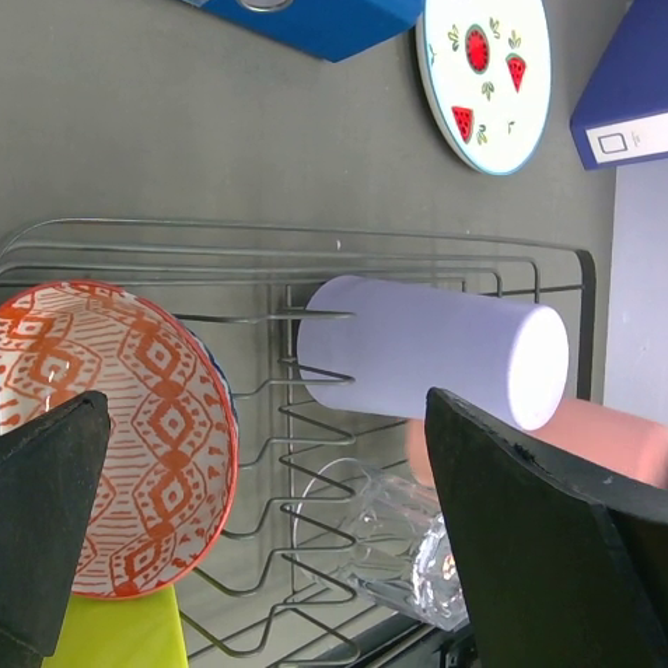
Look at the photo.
Measure the sideways offset of the patterned bowl near <158, 441> from the jaws. Use cm.
Left: 4.6 centimeters.

How far is it, along the gripper's heading, from the fingertips to the patterned bowl near <158, 441> (cm)?
3.6 centimeters.

